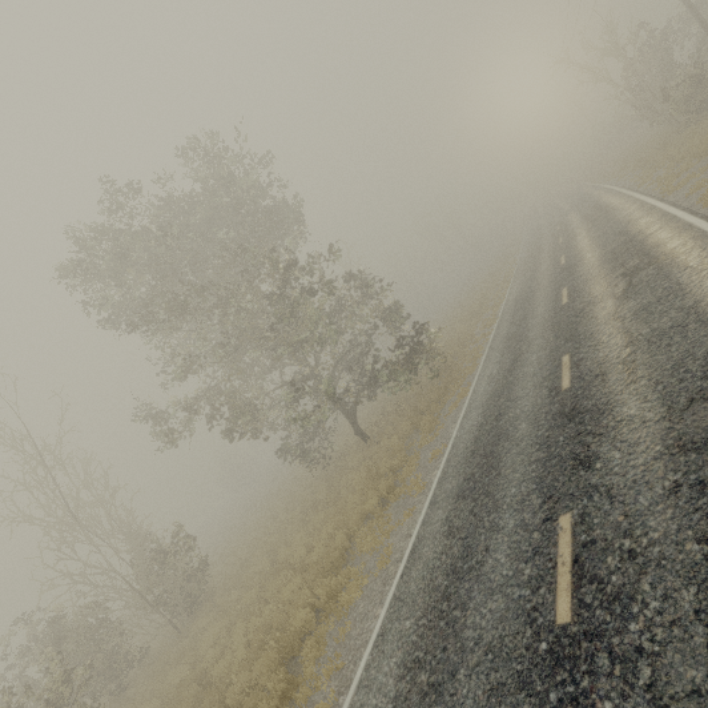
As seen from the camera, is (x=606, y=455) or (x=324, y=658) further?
(x=324, y=658)

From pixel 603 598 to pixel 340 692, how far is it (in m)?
4.64

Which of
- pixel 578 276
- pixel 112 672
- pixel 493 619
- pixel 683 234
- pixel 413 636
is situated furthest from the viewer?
pixel 112 672

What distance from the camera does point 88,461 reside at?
2057 cm

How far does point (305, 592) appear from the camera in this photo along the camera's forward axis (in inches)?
394

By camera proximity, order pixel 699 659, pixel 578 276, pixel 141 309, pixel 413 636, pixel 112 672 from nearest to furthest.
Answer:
pixel 699 659
pixel 413 636
pixel 578 276
pixel 141 309
pixel 112 672

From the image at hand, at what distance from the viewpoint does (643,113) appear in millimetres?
24168

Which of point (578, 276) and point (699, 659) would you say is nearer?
point (699, 659)

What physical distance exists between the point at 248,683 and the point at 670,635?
29.8 ft

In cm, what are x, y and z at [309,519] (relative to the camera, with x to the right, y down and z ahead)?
(-175, 657, 1699)

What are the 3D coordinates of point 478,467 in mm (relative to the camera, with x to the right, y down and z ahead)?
(2524, 2297, 8560)

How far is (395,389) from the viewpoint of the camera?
689 inches

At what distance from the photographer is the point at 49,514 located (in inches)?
657

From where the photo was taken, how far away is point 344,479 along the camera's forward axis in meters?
17.2

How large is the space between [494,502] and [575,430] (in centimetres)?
175

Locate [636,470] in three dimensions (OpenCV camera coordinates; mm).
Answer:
(3407, 1399, 5052)

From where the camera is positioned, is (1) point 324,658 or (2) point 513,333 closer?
(1) point 324,658

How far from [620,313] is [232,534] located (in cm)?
3016

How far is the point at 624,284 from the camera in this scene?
34.0 ft

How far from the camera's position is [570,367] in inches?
348
